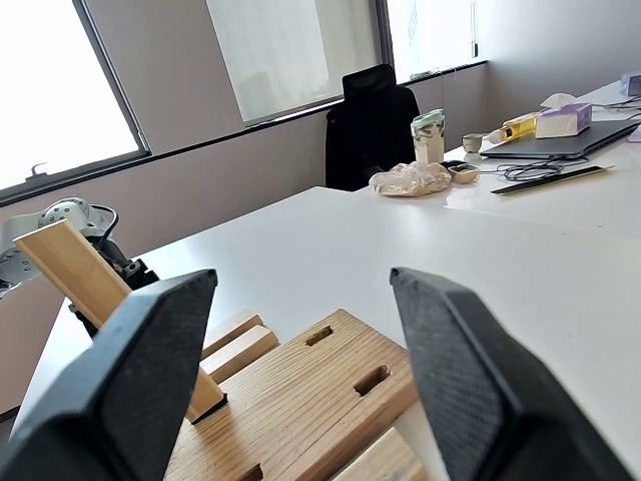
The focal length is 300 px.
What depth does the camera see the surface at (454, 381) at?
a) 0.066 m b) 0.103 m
a
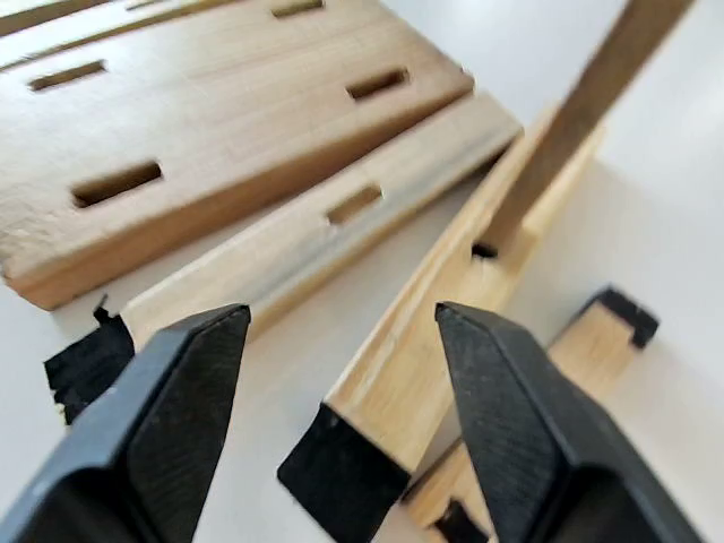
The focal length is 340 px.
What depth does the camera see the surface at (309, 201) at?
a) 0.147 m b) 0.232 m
a
